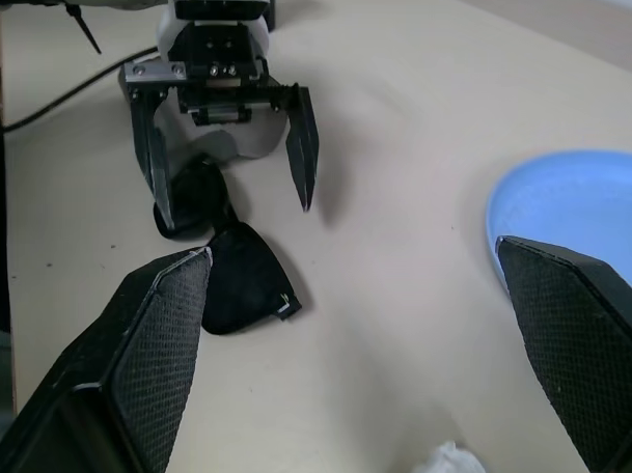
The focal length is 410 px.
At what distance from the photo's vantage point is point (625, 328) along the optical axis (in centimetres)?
6.2

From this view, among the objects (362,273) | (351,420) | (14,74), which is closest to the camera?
(351,420)

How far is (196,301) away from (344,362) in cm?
14.1

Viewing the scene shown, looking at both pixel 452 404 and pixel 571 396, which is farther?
pixel 452 404

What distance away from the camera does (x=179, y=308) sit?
80 mm

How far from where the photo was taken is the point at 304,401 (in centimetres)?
20.3

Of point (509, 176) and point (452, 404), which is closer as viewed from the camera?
point (452, 404)

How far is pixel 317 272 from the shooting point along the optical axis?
0.832 ft

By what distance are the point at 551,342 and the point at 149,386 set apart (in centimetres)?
7.4

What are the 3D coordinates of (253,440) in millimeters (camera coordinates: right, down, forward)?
(-29, 95, 191)

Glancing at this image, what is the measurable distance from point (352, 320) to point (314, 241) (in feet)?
0.200

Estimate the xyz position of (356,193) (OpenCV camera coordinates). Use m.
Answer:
(0.030, -0.031, 0.298)

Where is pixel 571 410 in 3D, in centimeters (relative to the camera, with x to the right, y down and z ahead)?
(4.6, 3.1, 7.3)

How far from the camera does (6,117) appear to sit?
36.1 centimetres

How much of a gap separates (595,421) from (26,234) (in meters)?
0.318

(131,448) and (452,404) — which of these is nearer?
(131,448)

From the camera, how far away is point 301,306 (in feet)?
0.756

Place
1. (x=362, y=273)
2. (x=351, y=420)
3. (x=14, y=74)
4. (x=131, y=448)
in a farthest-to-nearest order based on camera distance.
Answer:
1. (x=14, y=74)
2. (x=362, y=273)
3. (x=351, y=420)
4. (x=131, y=448)

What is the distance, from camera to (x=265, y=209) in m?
0.287

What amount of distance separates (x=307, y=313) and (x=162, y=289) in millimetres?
166

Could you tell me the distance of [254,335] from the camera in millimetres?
226

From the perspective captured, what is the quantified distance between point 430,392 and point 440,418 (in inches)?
0.51

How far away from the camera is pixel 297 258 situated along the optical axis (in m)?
0.260
